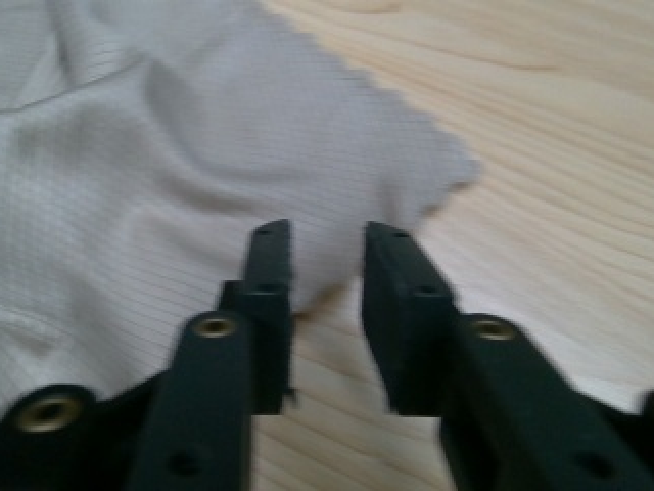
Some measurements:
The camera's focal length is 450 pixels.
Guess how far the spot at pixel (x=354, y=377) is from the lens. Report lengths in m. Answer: 0.122 m
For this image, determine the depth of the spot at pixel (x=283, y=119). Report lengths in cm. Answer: 15.7 cm
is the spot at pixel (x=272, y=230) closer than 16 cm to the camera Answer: yes
